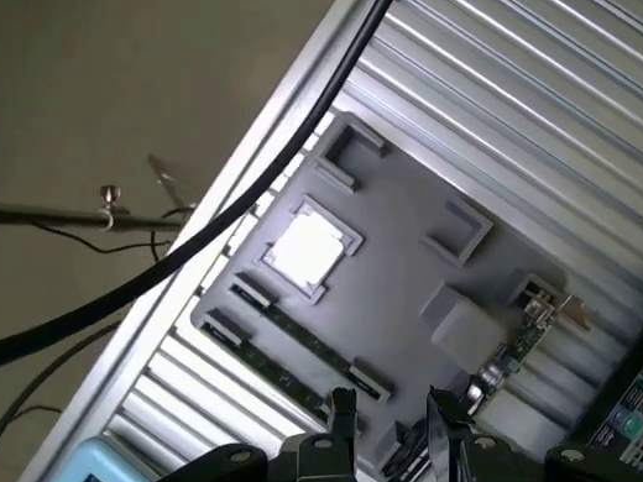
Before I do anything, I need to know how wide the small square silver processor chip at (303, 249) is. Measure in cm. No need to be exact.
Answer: 4 cm.
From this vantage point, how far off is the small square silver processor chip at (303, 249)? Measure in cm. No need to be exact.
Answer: 36 cm.
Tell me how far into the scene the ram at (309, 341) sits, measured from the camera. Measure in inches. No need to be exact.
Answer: 14 in.
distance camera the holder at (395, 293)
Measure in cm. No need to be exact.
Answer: 37 cm.
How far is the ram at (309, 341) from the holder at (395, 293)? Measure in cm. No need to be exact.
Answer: 7 cm.
